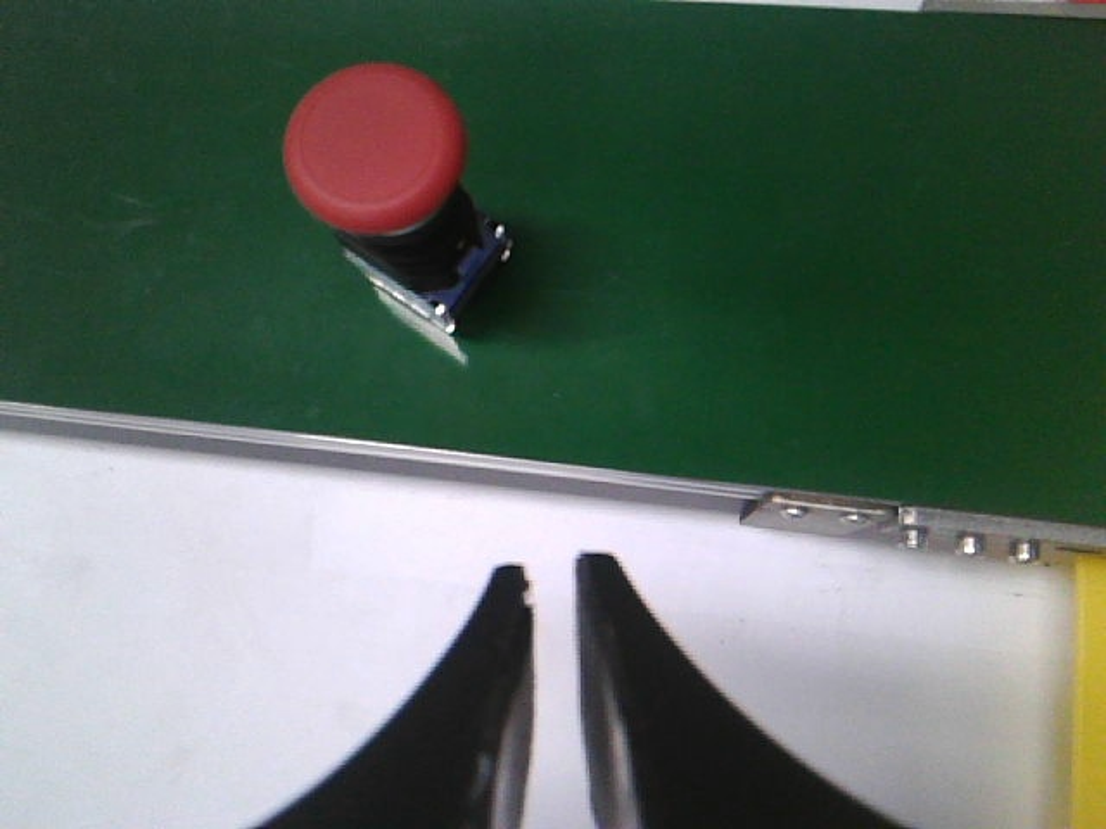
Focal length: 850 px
* **the red button real width:** 37 millimetres
* **the red button camera range:** 171 millimetres
